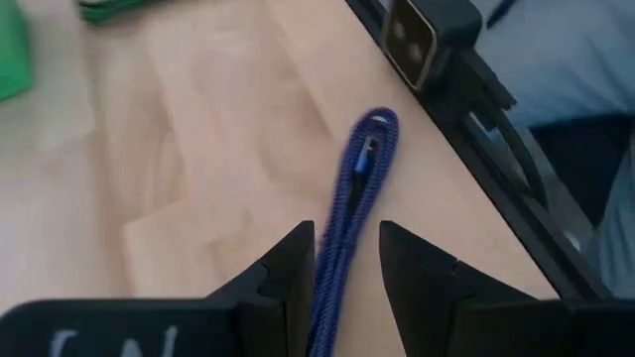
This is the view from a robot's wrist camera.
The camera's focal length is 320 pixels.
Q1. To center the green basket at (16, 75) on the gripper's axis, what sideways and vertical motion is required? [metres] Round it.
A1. 0.24 m left and 0.05 m up

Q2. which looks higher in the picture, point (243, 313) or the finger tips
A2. the finger tips

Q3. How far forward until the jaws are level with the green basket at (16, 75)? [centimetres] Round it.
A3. 15 cm

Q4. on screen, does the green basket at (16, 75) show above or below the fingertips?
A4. above

